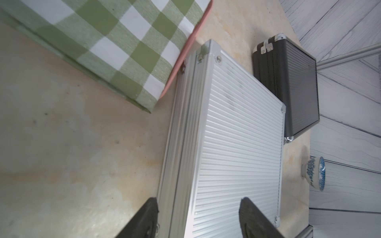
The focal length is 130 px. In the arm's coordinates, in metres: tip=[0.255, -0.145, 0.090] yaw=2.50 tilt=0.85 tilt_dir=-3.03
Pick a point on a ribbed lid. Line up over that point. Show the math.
Ribbed lid: pixel (237, 154)
Spot straight below the gripper: (152, 176)
Offset right in the image ~ 0.077 m
Offset up in the image ~ 0.024 m
Image right, in the arm's axes = (cos(yaw), sin(yaw)) = (cos(2.50), sin(2.50)) = (-0.801, 0.598)
Image up, in the arm's axes = (-sin(yaw), cos(yaw)) = (-0.598, -0.801)
Move = offset right * image right + offset up * image up = 0.077 * (-0.801, 0.598) + 0.024 * (-0.598, -0.801) = (-0.076, 0.027) m
New position = tip + move = (0.255, -0.145) + (-0.076, 0.027) = (0.179, -0.118) m
Length of the move = sqrt((-0.076)**2 + 0.027**2) = 0.081 m
Lined up to begin with (within 0.02 m)? 0.081 >= 0.02, so no
